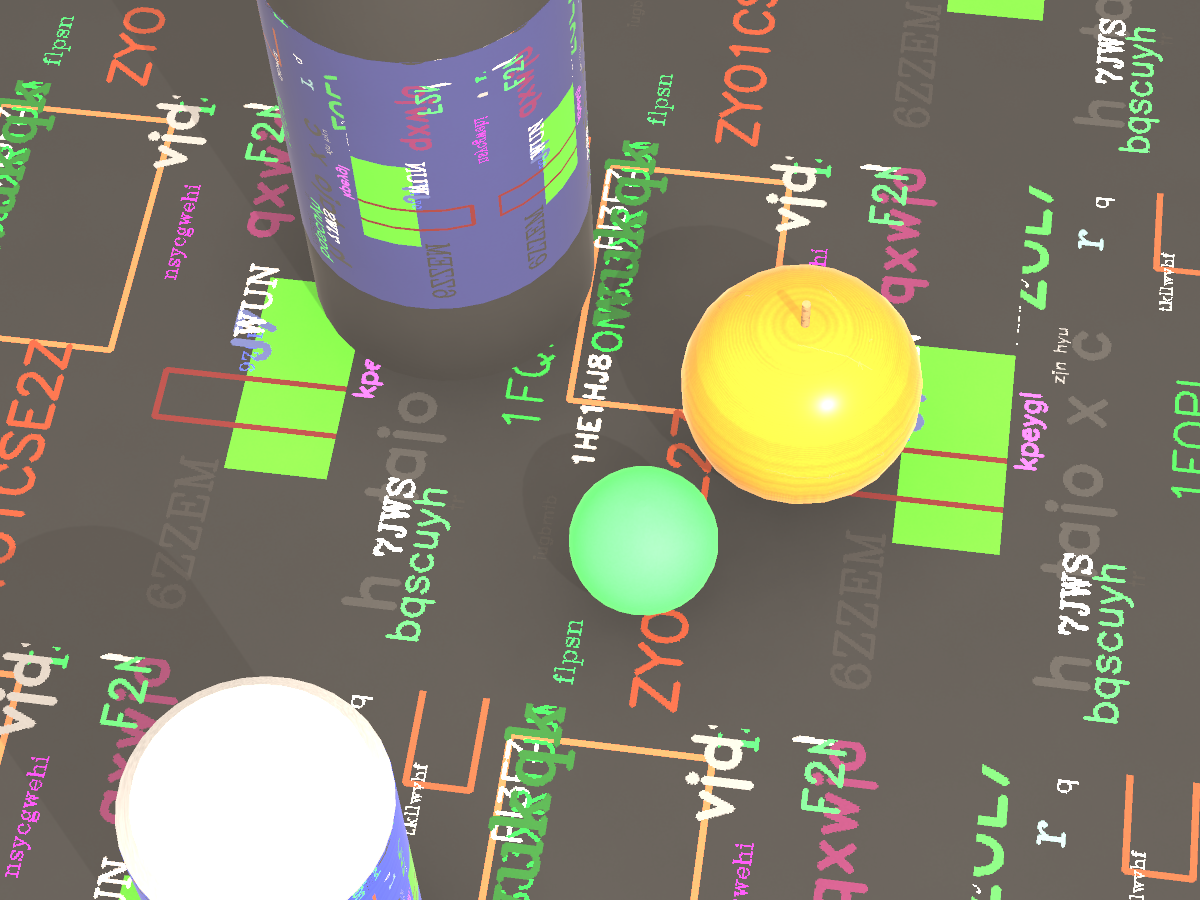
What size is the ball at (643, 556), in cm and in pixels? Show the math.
Actual size ≈ 4.2 cm
Edge pixels: (643, 466), (643, 614)
Size in the image = 614 - 466 = 148 px
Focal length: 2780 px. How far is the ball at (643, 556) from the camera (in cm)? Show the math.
Depth = focal length · actual size / size in the image = 2780 · 4.2 / 148 = 78.9 cm
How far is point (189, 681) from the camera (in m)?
0.801
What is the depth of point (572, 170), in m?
0.799
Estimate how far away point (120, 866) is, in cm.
77.3
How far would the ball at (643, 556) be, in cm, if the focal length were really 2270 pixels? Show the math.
Depth = focal length · actual size / size in the image = 2270 · 4.2 / 148 = 64.4 cm
